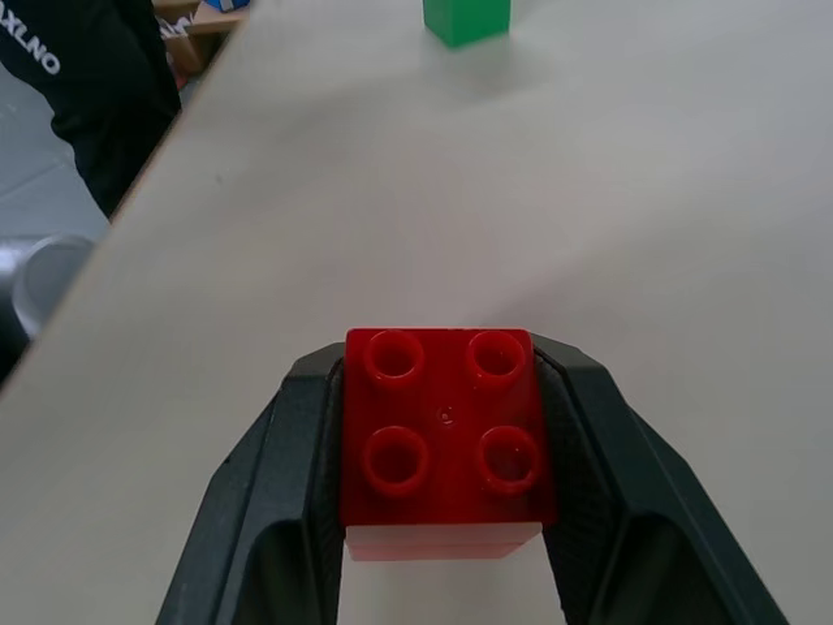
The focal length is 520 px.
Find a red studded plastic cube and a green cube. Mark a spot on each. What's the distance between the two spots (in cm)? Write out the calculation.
Red studded plastic cube: at (447, 474), depth: about 7.5 cm
Green cube: at (461, 22), depth: about 23.0 cm
Gap in the image plane: about 15.5 cm
Depth gap = 23.0 - 7.5 = 15.5 cm
Total distance = sqrt(gap in the image plane^2 + depth gap^2) = sqrt(15.5^2 + 15.5^2) = 21.9 cm
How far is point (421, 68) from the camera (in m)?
0.233
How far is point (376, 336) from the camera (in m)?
0.082
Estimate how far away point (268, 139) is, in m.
0.213
